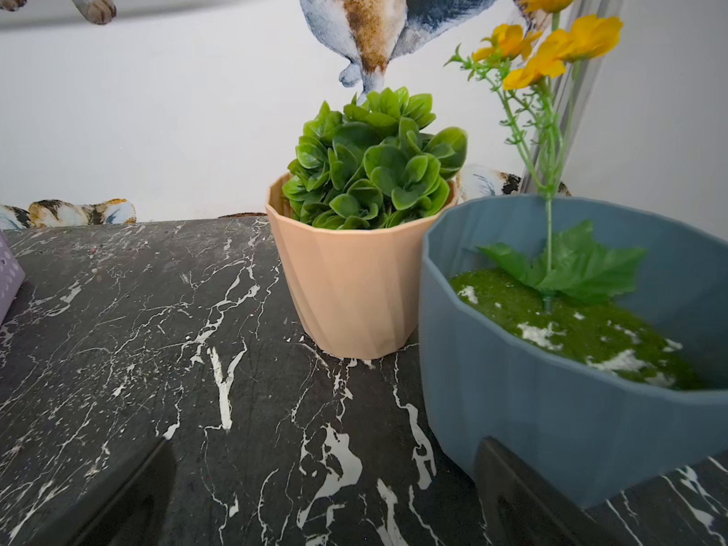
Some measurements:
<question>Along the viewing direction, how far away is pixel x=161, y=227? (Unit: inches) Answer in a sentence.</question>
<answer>From the viewpoint of this photo, pixel x=161, y=227 is 17.7 in away.</answer>
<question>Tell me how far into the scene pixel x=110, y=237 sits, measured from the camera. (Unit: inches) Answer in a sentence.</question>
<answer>In this image, the depth of pixel x=110, y=237 is roughly 16.8 in.</answer>
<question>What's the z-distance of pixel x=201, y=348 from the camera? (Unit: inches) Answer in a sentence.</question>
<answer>The estimated depth of pixel x=201, y=348 from the camera is 10.3 in.</answer>
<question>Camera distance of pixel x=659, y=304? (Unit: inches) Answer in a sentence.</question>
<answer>Relative to the camera, pixel x=659, y=304 sits at a depth of 7.2 in.</answer>
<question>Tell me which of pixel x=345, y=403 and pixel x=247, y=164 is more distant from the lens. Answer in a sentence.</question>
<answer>Given pixel x=345, y=403 and pixel x=247, y=164, the farther one from the lens is pixel x=247, y=164.</answer>
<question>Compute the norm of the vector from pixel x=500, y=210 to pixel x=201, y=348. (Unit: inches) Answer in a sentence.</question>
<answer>The real-world distance between pixel x=500, y=210 and pixel x=201, y=348 is approximately 10.2 in.</answer>
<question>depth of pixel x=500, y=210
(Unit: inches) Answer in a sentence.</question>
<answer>From where the picture was taken, pixel x=500, y=210 is about 8.1 in away.</answer>
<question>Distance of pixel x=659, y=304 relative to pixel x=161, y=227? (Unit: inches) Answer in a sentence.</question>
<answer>Between pixel x=161, y=227 and pixel x=659, y=304, the distance is 21.8 in.</answer>
